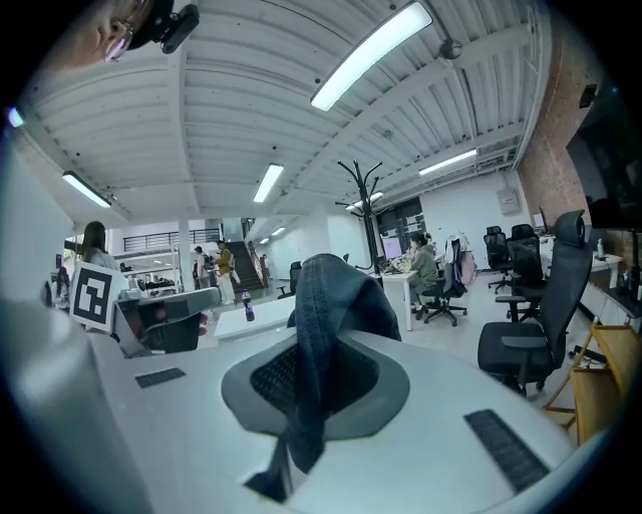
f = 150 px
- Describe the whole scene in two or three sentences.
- A wide fisheye view shows a bright open-plan office with a white ribbed ceiling, long strip lights and a brick wall on the right. In front, a piece of dark blue denim is draped over a grey, rounded object on a white surface. Behind it are desks, black office chairs, a dark branching stand and several people, some standing and one seated at a desk.
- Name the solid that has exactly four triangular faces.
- A tetrahedron
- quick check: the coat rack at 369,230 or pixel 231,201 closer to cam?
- The coat rack at 369,230
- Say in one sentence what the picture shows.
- The picture shows a fisheye view of an office with blue denim draped over a grey object in front, and desks, chairs and people behind.
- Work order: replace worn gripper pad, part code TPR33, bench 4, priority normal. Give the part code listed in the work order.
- TPR33
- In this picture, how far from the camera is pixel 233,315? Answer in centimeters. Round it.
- Around 117 cm
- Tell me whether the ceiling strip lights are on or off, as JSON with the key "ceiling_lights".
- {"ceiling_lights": "on"}
